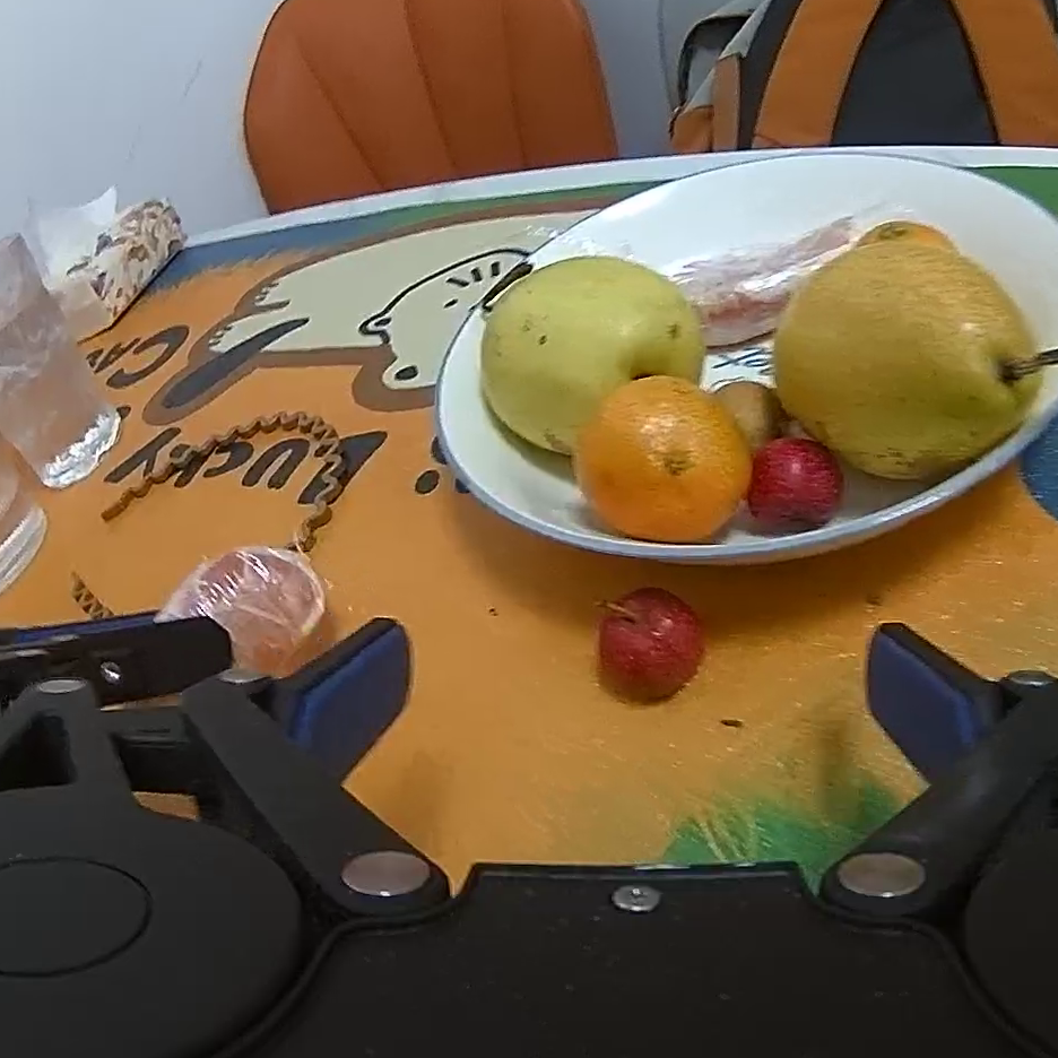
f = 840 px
camera range to the white bowl at pixel 1042,249: 23.9cm
viewer distance to the loose small red fruit at pixel 649,644: 19.3cm
the loose small red fruit at pixel 649,644 est. width: 2.6cm
